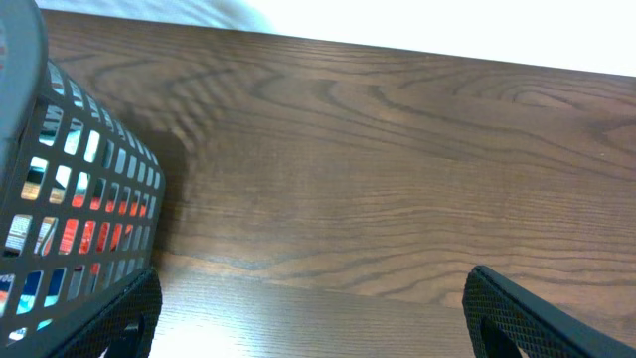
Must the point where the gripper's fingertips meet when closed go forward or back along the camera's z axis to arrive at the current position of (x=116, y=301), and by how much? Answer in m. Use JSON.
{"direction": "back", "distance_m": 0.021}

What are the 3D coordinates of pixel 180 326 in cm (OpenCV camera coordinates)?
(-16.9, 18.7, 40.1)

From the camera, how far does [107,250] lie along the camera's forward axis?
29.2cm

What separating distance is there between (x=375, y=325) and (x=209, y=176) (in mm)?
292

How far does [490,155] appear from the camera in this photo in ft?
1.476

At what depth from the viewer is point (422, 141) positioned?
1.491 feet

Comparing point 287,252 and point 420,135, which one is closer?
point 287,252

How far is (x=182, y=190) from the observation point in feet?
1.443

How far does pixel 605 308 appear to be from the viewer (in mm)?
405

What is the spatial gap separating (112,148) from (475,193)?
0.429 m

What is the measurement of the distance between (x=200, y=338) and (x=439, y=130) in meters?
0.421

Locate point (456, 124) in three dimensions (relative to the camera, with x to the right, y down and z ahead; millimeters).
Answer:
(202, -75, 459)

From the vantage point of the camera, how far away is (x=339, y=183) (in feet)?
1.448

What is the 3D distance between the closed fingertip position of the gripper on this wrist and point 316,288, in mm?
335

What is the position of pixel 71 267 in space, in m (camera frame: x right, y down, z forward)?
(-0.185, 0.068, 0.241)

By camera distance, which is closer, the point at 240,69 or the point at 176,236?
the point at 176,236

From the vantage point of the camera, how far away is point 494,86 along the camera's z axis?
0.472 meters

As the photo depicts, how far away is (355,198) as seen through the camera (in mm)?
437

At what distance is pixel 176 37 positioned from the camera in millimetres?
492

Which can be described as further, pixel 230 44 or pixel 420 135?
pixel 230 44

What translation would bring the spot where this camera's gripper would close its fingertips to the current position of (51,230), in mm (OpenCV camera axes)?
(-179, 1, 122)

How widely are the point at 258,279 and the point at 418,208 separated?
9.10 inches

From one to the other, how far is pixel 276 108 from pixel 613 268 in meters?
0.497

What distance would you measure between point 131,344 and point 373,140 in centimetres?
41.0

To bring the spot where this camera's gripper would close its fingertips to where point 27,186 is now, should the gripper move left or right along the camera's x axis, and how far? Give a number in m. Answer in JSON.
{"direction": "left", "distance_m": 0.178}
